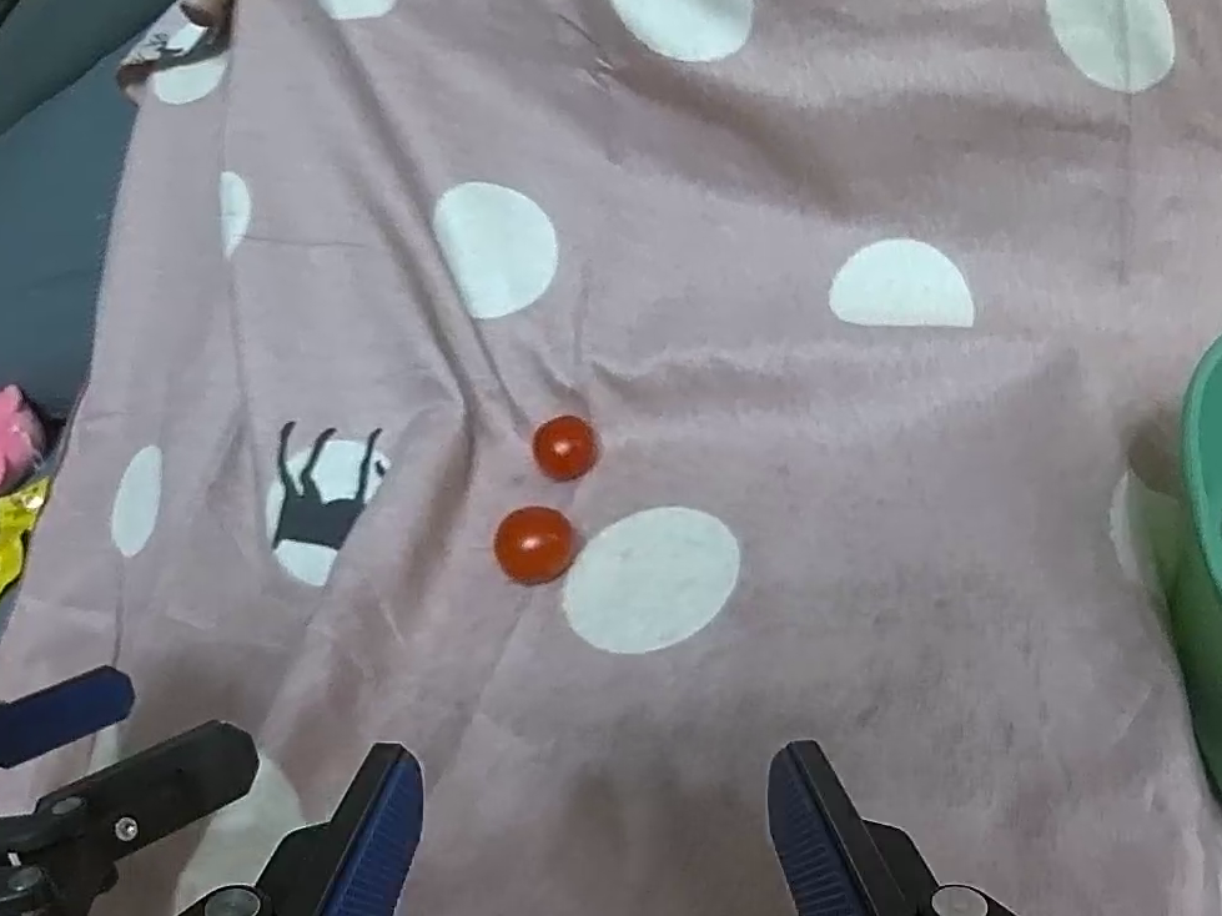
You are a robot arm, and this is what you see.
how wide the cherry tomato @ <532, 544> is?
about 3.3 centimetres

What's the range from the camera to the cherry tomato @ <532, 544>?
about 29.6 centimetres

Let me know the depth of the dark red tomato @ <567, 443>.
about 33.6 centimetres

